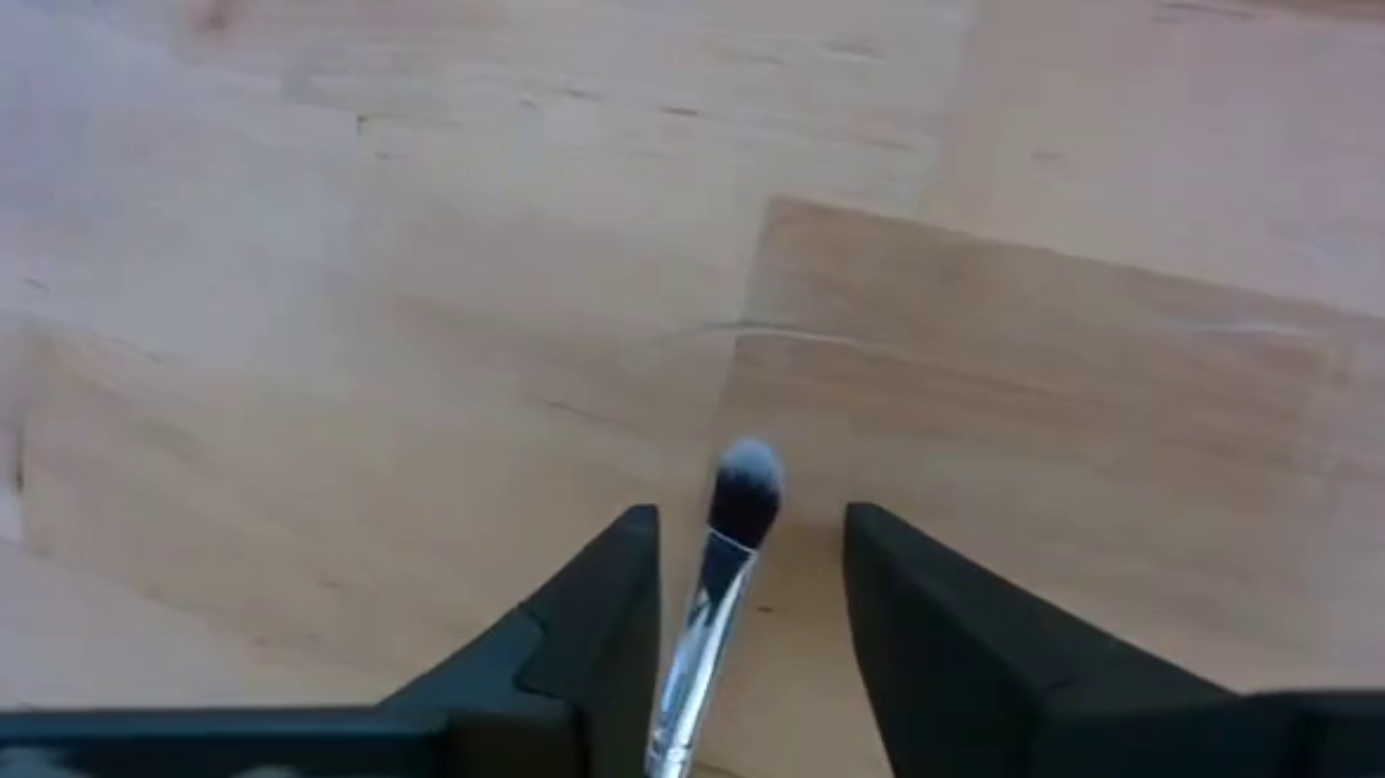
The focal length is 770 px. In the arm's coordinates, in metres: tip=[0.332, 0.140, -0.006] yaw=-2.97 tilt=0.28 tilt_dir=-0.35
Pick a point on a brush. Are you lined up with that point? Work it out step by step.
Brush: pixel (714, 613)
Where the gripper would land: (771, 531)
Offset right in the image ~ -0.007 m
Offset up in the image ~ -0.014 m
Image right, in the arm's axes = (cos(yaw), sin(yaw)) = (cos(-2.97), sin(-2.97)) = (-0.985, -0.171)
Image up, in the arm's axes = (-sin(yaw), cos(yaw)) = (0.171, -0.985)
Move = offset right * image right + offset up * image up = -0.007 * (-0.985, -0.171) + (-0.014) * (0.171, -0.985) = (0.005, 0.015) m
Goal = tip + move = (0.332, 0.140) + (0.005, 0.015) = (0.337, 0.155) m
Distance to move = sqrt(0.005**2 + 0.015**2) = 0.016 m
Lined up (within 0.02 m)? 0.016 < 0.02, so yes
